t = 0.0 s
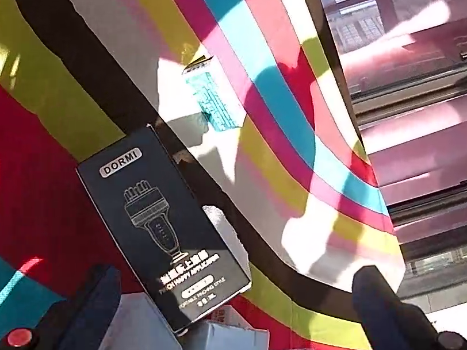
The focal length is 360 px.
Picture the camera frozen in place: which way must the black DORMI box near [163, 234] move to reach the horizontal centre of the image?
right
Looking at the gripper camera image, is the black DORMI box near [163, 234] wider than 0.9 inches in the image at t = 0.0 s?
yes
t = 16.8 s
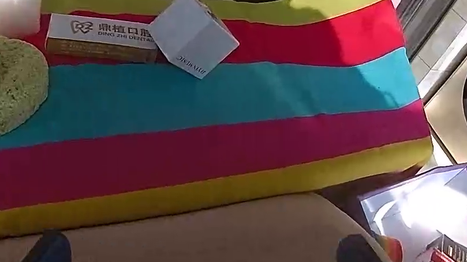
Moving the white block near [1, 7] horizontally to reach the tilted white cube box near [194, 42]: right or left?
right
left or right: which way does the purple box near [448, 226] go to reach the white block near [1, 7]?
left
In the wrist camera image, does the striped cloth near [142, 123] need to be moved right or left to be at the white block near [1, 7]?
left
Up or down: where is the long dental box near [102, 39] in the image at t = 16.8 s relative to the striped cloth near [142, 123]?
up
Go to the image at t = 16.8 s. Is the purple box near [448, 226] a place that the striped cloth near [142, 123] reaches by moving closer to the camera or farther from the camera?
farther
